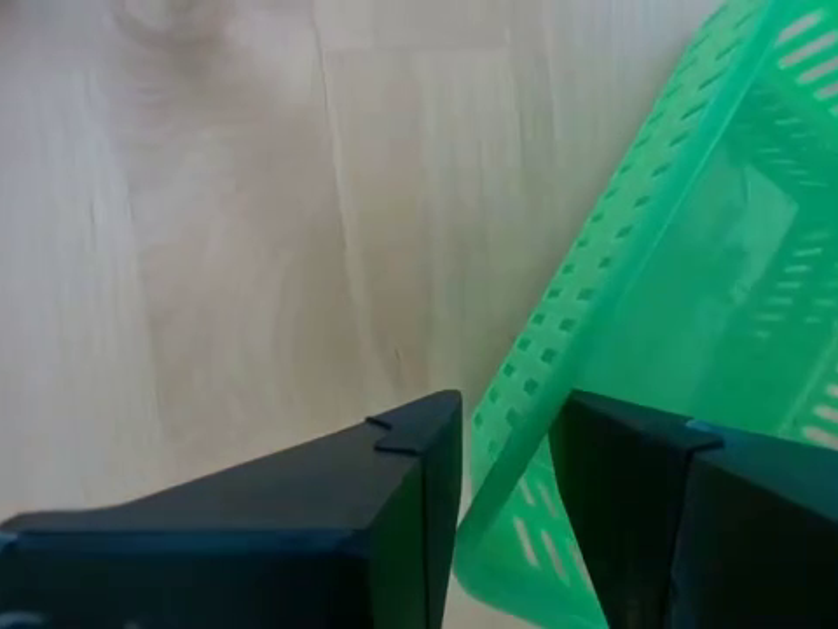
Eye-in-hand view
Aiming the tool tip at the bright green basket at <770, 299> without moving forward requires 0.085 m to the right and 0.004 m up.
The distance between the camera and the bright green basket at <770, 299> comes out to 0.166 m.
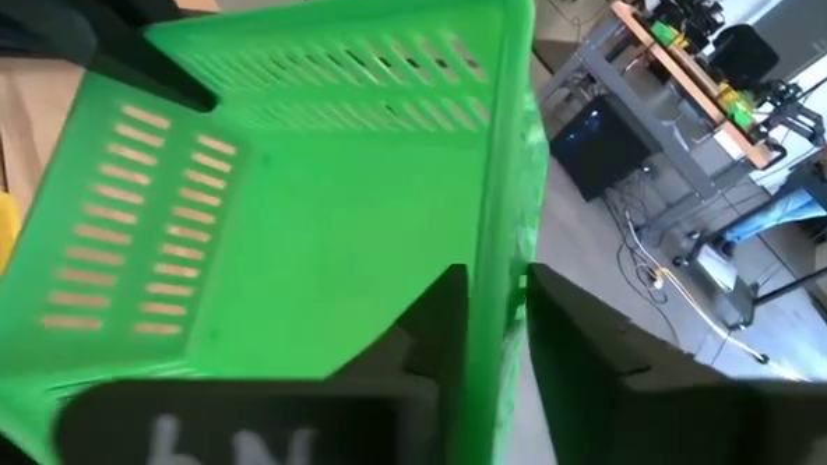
The distance between the camera and the green basket at <243, 229> comes out to 0.197 m.
